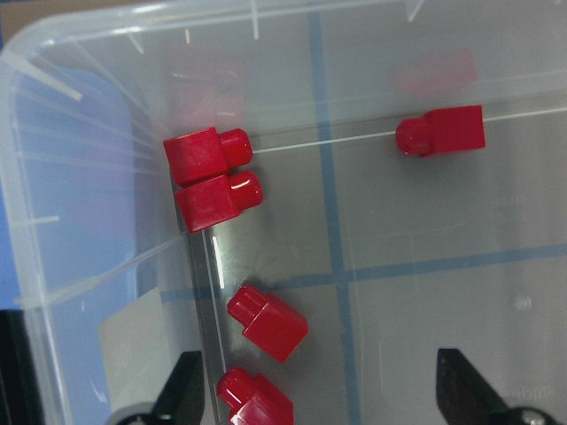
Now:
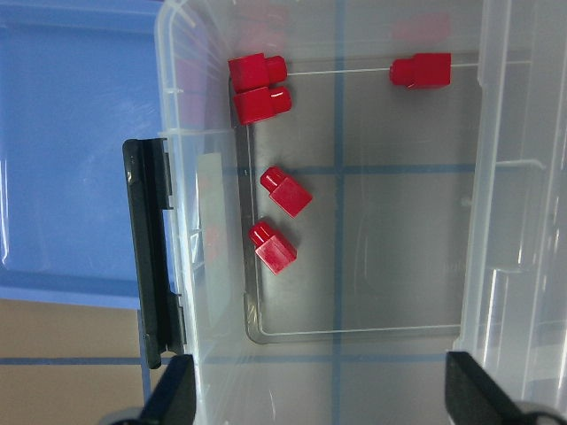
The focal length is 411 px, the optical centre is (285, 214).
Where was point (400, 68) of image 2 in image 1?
[410, 130]
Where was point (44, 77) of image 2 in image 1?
out of view
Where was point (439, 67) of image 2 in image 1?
[467, 124]
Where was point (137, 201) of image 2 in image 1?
out of view
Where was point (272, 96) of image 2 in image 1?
[233, 187]
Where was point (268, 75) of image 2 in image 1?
[225, 158]
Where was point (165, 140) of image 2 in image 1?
[24, 314]
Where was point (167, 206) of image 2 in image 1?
out of view
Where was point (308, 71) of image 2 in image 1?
[282, 145]
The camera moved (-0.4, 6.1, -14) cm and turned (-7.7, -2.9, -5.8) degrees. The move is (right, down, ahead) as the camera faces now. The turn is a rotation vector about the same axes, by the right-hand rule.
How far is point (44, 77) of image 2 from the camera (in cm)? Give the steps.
Match in image 1: out of view, so can't triangulate
Depth ≈ 45.0 cm
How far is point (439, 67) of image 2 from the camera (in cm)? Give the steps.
Match in image 1: (467, 124)
Lens distortion: small
Without the rotation = (467, 124) rotated by (7.7, 2.9, 5.8) degrees = (512, 83)
Parallax in x = 512 − 439 = 73 px
Pixels from centre = 512 − 285 = 227 px
Depth = (focal length × move right − pixels from centre × move ahead) / parallax = (411 × (-0.4) − 227 × (-14)) / 73 = (-164.4 − (-3178)) / 73 = 3013.6 / 73 = 41.3 cm
